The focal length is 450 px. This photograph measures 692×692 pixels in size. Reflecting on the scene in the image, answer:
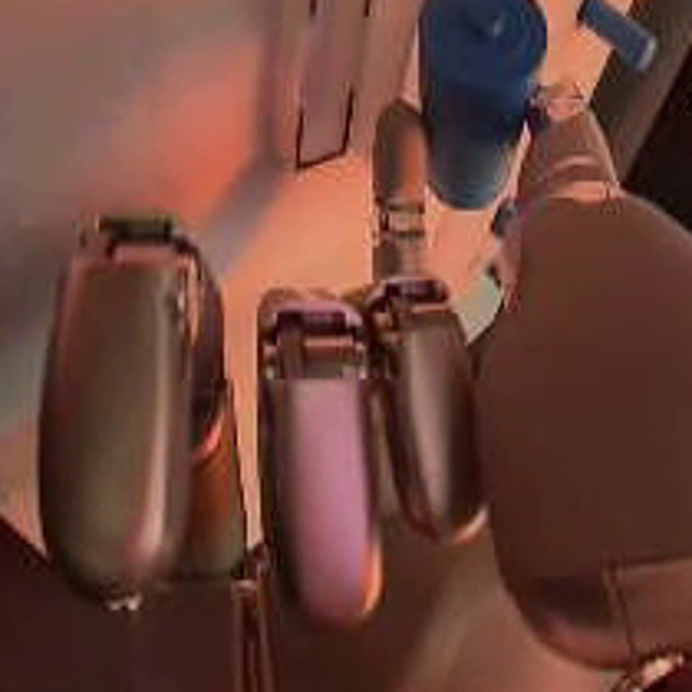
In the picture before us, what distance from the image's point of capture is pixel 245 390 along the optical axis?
0.194 metres

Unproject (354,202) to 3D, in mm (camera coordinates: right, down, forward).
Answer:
(2, -44, 171)

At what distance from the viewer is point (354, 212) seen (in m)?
0.175

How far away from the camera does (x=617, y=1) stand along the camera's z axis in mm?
208

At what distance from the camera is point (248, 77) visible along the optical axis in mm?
109

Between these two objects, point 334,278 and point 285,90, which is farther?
point 334,278

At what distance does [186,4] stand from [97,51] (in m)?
0.021

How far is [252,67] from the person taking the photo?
0.108 meters

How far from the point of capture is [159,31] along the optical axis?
0.087m

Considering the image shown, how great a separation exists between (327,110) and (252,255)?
5.0 centimetres

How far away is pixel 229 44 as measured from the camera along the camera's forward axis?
0.328ft

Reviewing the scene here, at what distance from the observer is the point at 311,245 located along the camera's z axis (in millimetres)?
170

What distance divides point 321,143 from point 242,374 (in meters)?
0.089

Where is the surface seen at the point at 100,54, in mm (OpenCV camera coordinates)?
(-56, -46, 82)

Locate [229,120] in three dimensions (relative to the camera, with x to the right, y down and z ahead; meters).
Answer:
(-0.034, -0.047, 0.114)

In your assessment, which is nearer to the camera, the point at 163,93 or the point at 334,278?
the point at 163,93

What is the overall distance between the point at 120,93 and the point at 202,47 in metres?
0.021

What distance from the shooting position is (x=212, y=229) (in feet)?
0.438
